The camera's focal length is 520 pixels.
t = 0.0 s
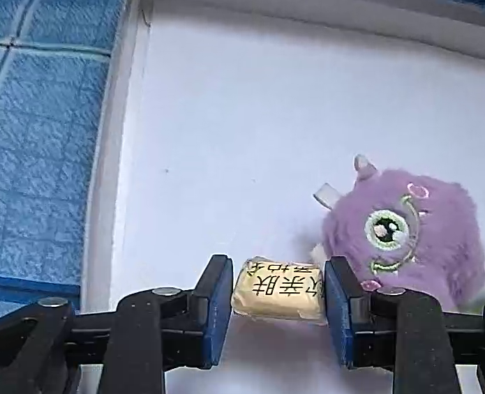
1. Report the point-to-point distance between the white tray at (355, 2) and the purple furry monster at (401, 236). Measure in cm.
12.9 cm.
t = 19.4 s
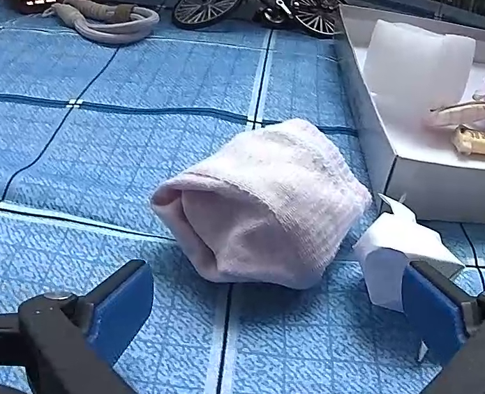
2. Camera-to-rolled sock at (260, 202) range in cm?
18.4 cm.
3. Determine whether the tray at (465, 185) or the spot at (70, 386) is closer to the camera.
The spot at (70, 386).
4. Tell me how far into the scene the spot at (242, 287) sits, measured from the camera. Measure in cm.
20.5 cm.
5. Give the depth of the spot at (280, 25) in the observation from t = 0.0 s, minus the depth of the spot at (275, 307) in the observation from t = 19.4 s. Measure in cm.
5.3 cm.
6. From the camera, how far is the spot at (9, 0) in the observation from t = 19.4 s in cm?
43.2 cm.
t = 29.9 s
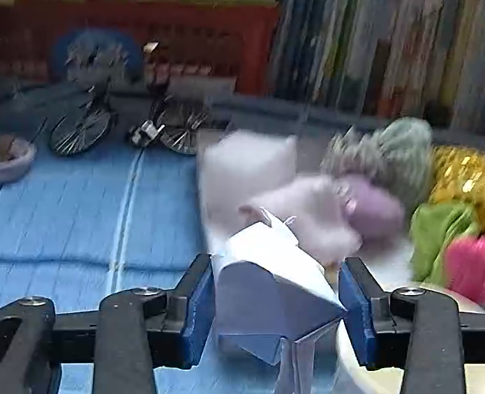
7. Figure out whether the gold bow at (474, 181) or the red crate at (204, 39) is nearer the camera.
The gold bow.
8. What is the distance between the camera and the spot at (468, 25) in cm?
61.2 cm.
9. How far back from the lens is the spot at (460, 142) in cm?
62.3 cm.
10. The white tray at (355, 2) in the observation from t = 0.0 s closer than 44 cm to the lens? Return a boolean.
True
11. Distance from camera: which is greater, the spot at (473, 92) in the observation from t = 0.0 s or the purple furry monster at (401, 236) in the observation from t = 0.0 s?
The spot at (473, 92) in the observation from t = 0.0 s.
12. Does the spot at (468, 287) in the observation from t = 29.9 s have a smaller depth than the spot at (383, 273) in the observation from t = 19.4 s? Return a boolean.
False
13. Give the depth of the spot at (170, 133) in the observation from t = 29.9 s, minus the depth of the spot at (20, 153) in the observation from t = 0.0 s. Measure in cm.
31.5 cm.
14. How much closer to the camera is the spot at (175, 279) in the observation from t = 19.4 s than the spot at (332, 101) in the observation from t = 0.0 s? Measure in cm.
3.5 cm.
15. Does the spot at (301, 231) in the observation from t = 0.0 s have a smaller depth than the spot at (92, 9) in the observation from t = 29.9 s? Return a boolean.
True
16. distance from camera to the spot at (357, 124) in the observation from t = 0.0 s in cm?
23.5 cm.
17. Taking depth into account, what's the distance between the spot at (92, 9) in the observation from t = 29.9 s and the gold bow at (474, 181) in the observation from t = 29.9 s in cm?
40.8 cm.
